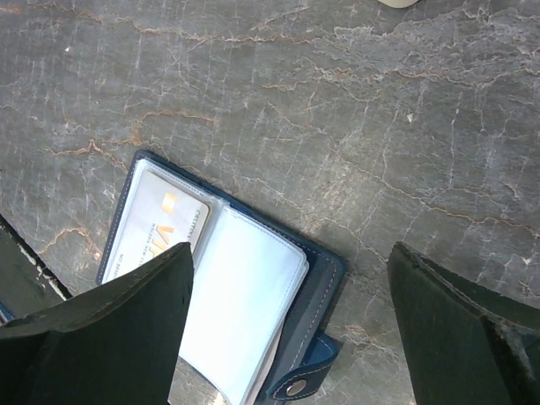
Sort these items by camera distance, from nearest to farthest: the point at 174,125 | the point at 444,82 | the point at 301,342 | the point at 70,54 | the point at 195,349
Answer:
the point at 444,82
the point at 301,342
the point at 195,349
the point at 174,125
the point at 70,54

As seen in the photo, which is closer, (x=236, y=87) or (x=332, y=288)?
(x=332, y=288)

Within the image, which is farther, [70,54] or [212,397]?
[70,54]

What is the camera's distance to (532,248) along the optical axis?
148 mm

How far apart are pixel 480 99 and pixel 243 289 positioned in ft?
0.475

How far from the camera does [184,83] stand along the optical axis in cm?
24.3

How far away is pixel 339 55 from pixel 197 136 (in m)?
0.098

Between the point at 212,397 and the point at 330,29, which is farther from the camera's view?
the point at 212,397

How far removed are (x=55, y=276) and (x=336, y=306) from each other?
238 mm

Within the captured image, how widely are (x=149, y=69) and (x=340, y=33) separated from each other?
0.134 meters

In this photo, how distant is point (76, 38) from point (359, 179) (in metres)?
0.251

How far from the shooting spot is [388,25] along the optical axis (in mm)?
178

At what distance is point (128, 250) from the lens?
0.248m

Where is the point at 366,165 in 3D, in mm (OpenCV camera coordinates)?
(48, -18, 183)

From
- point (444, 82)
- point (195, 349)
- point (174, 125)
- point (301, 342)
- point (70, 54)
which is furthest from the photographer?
point (70, 54)

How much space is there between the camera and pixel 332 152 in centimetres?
19.2

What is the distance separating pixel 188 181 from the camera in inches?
9.09

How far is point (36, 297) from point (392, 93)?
0.318m

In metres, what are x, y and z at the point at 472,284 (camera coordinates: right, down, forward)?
(0.053, 0.022, 0.096)

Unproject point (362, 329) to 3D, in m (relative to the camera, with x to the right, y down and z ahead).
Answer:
(0.046, 0.063, 0.184)

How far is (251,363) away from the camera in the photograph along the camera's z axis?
19.7 cm

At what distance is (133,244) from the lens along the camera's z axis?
0.805 feet

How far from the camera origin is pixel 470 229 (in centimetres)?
15.9
